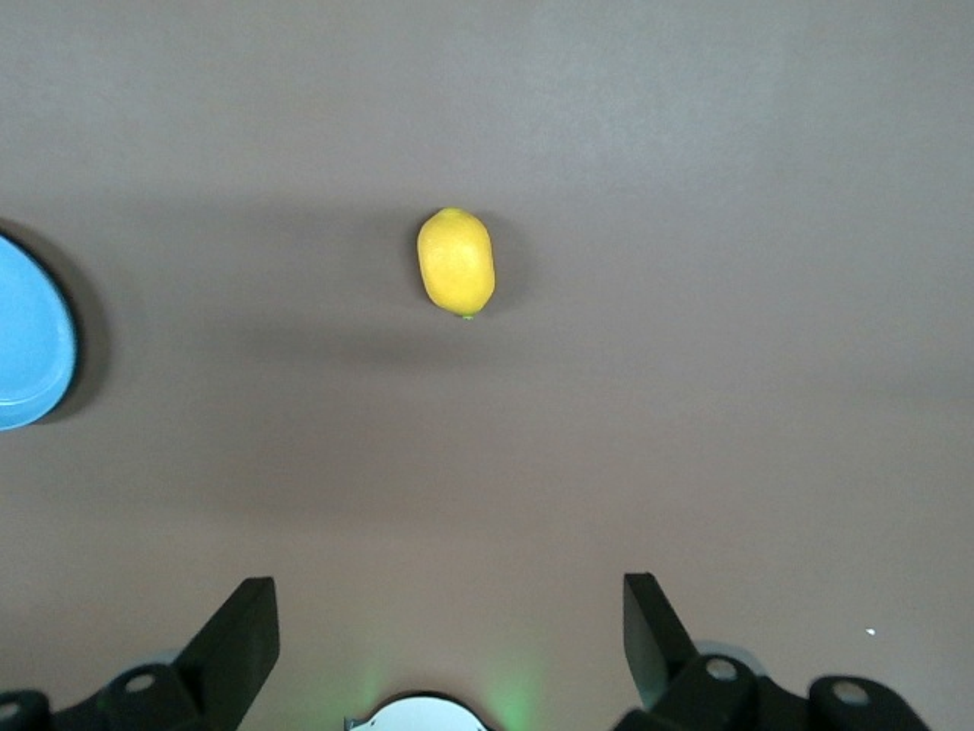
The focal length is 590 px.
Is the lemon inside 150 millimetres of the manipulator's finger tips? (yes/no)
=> no
